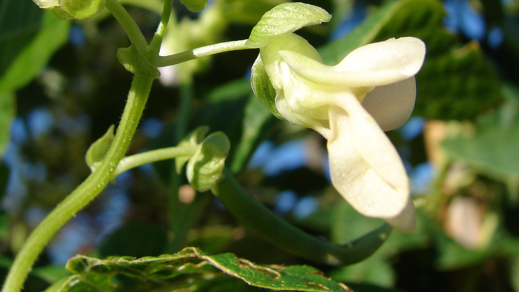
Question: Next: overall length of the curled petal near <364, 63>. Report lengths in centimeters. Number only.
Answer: 1.2

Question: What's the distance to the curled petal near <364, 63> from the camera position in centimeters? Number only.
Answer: 7.0

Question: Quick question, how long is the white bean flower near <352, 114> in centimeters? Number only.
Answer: 2.0

